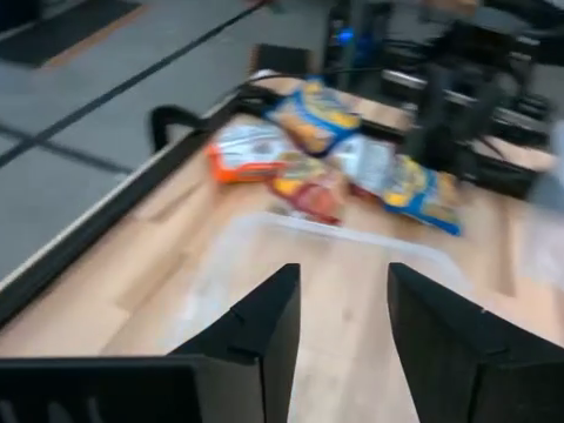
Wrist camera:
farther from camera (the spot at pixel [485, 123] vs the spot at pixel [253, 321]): the spot at pixel [485, 123]
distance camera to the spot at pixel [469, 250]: 0.52 m
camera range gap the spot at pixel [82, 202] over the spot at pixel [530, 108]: 1.35 m
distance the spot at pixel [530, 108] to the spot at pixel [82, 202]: 1.77 m
